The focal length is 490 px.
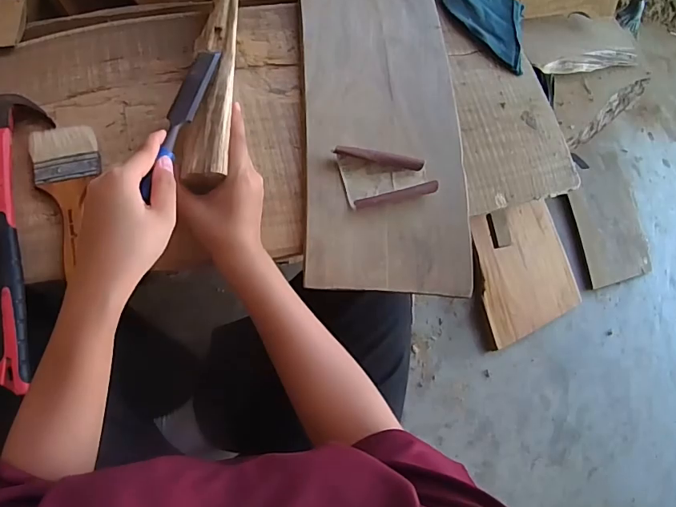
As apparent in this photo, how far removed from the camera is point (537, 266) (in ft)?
3.19

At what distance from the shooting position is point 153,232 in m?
0.35

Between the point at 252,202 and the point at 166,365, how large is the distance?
0.33m

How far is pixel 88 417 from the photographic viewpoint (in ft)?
1.11

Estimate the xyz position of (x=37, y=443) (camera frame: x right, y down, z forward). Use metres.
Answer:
(-0.225, 0.152, 0.309)

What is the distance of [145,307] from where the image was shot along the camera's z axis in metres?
0.71

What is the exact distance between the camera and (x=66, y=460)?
31.6 cm

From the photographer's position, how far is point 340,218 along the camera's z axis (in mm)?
527

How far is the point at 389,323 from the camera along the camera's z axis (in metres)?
0.61

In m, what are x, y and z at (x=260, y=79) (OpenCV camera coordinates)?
(-0.083, -0.204, 0.549)

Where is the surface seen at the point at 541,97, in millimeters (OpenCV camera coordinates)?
(330, -231, 692)

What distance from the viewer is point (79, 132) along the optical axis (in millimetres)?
464

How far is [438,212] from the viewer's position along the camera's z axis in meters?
0.57

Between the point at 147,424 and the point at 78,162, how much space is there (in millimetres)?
356
